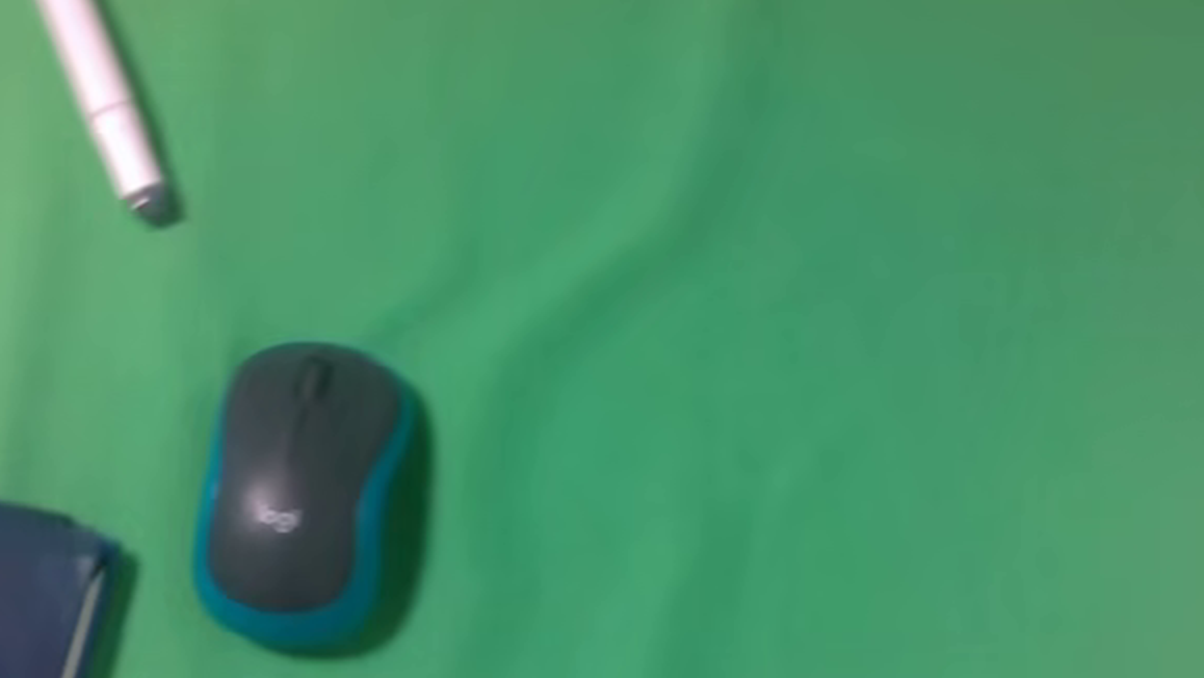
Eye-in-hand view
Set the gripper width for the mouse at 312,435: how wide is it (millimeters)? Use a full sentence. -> The true width of the mouse at 312,435 is 55 millimeters.
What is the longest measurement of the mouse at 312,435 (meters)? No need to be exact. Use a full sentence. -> The real-world length of the mouse at 312,435 comes to approximately 0.10 meters.
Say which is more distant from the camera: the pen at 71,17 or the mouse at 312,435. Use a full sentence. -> Comparing the pen at 71,17 with the mouse at 312,435, the object at greater depth is the pen.
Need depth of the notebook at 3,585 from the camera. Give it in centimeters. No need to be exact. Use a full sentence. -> The estimated depth of the notebook at 3,585 from the camera is 39 centimeters.
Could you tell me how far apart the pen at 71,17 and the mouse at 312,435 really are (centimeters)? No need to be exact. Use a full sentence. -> The mouse at 312,435 lies at a distance from the pen at 71,17 of about 19 centimeters.
